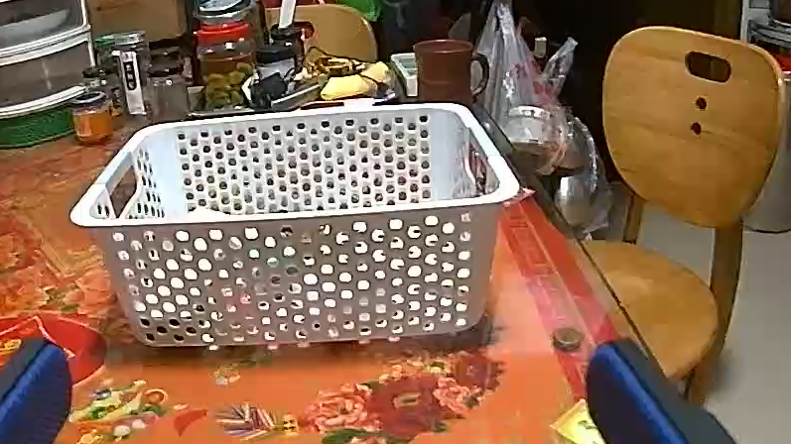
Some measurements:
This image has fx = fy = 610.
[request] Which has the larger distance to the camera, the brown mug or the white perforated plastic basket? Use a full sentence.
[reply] Of the brown mug and the white perforated plastic basket, the one sitting further away is the brown mug.
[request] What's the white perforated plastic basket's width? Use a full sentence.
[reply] The white perforated plastic basket has a width of 0.275 m.
